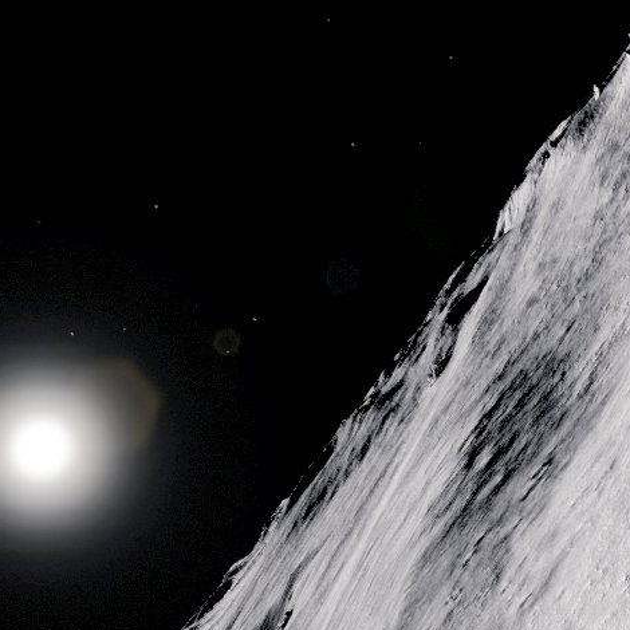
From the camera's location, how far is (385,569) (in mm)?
25287

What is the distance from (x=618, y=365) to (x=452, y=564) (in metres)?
9.90

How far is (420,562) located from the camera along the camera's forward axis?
19.2 m

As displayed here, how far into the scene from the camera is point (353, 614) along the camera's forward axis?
26.2 meters

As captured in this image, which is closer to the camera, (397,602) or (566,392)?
(397,602)

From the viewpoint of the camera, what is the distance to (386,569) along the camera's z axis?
82.0 feet

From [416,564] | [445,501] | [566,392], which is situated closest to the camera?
[416,564]

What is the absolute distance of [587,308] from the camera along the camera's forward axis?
30.6 m

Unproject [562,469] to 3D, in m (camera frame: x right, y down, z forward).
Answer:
(7.71, 4.88, 14.31)

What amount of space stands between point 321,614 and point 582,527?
181ft

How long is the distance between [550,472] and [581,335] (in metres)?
15.3

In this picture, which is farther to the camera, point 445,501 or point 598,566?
point 445,501

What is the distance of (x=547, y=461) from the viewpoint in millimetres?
16018

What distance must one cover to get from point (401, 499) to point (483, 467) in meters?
16.4

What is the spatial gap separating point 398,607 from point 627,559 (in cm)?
1284

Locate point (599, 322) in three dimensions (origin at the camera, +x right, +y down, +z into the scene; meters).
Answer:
(16.07, 0.43, 26.04)

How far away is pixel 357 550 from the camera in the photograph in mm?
57399

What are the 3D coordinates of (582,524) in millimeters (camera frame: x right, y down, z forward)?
(5744, 4554, 9898)

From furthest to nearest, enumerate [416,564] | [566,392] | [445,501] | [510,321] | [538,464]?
1. [510,321]
2. [445,501]
3. [566,392]
4. [416,564]
5. [538,464]

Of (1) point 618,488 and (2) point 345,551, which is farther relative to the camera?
(2) point 345,551

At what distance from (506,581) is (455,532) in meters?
7.56

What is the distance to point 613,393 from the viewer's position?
1571 cm

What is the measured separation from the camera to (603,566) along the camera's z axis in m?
7.66
